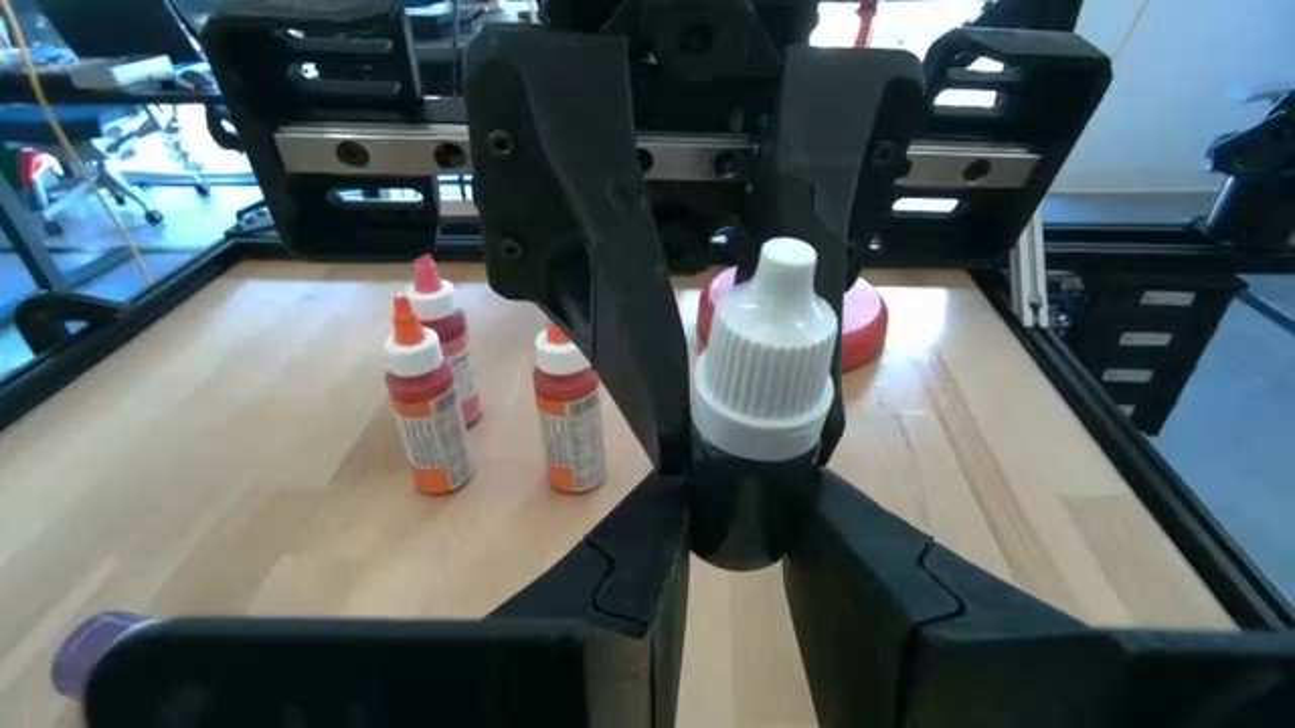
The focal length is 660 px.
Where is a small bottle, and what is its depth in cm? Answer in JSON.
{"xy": [419, 375], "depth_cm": 33.5}
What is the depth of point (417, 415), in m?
0.34
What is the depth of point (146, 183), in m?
3.29
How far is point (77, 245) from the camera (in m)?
2.84
